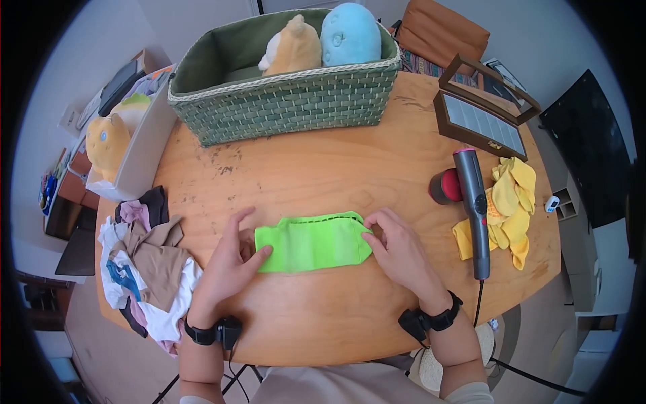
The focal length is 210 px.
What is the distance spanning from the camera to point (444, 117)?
0.38 meters

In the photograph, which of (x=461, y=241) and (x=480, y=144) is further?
(x=480, y=144)

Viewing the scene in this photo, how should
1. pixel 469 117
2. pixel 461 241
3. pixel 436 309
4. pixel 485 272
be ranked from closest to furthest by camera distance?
pixel 436 309, pixel 485 272, pixel 461 241, pixel 469 117

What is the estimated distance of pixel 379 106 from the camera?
1.111 feet

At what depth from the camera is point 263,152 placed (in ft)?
1.28

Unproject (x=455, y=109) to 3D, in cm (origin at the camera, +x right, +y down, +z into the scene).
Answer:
(30.8, -24.4, 38.4)

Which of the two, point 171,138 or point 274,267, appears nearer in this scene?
point 274,267

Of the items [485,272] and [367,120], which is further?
[367,120]

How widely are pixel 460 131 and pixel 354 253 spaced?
0.36m

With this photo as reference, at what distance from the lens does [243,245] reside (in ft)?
1.04

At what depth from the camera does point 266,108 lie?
310mm

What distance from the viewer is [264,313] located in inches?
12.61

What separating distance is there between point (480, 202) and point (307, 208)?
0.31m

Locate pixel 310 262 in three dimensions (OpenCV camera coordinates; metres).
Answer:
(-0.027, 0.083, 0.326)

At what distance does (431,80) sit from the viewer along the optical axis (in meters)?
0.47

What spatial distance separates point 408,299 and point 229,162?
0.44m

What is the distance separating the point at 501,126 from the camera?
388 mm

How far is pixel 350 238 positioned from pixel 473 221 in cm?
22.7

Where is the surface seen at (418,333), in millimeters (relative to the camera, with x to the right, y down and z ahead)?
(154, 206, 280)

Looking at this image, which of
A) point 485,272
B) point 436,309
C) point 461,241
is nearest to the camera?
point 436,309

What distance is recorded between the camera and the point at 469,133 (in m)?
0.37

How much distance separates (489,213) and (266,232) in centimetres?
44.2

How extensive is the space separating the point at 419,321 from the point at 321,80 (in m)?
0.41
